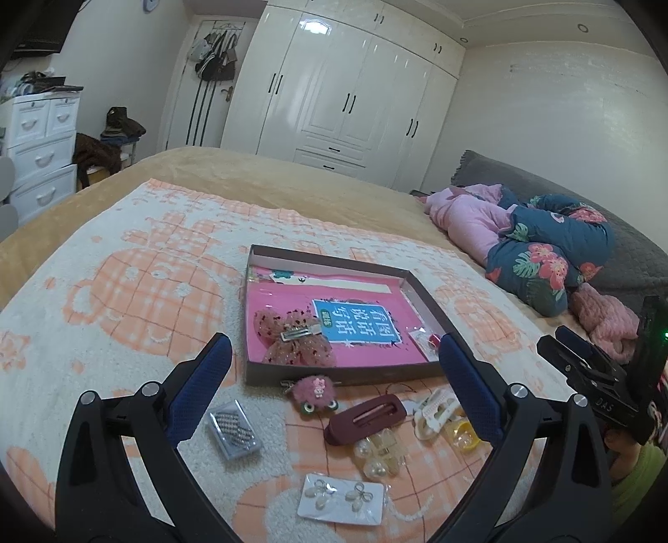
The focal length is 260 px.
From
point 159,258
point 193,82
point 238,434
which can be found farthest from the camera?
point 193,82

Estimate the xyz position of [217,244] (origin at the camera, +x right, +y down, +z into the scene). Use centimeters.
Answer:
(-20.6, -3.9, 42.4)

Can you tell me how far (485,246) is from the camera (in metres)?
0.839

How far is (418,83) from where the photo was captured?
2296 millimetres

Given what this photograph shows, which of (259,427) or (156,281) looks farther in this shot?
(156,281)

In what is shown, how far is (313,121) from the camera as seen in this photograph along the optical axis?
2.369 meters

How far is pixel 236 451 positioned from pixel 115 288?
10.04 inches

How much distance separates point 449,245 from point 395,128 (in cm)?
216.3

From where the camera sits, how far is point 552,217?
0.685 m

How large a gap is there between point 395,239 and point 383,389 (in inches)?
22.26

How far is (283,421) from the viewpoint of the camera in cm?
19.5

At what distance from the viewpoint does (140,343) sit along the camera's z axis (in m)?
0.203

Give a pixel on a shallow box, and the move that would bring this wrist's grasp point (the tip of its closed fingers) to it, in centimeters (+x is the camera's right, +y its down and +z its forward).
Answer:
[292, 378], offset (-3.9, 7.1, 9.4)

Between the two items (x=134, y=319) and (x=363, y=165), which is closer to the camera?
(x=134, y=319)

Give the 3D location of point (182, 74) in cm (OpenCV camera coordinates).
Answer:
(-183.9, -233.1, 206.5)

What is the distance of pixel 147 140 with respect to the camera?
213.7 centimetres

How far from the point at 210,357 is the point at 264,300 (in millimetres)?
261

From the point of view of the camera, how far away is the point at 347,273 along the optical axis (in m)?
0.457
